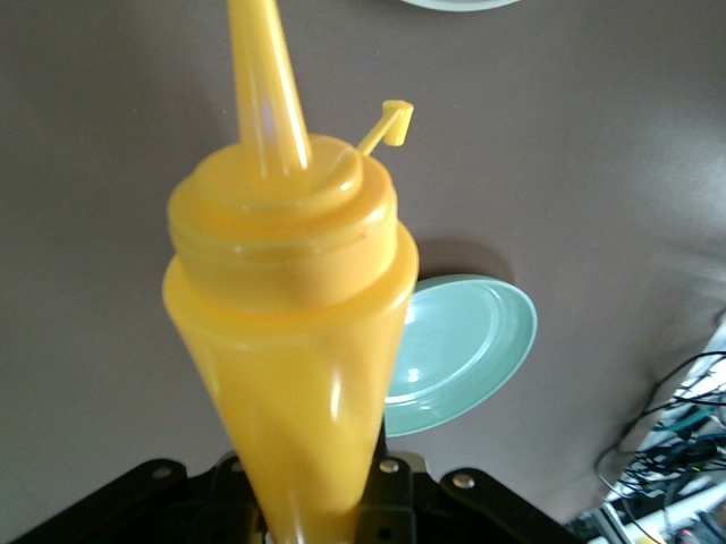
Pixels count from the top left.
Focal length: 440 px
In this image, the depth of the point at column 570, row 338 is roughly 466 mm.
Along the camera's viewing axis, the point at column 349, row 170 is 90 mm out.
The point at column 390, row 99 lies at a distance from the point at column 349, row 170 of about 166 mm.
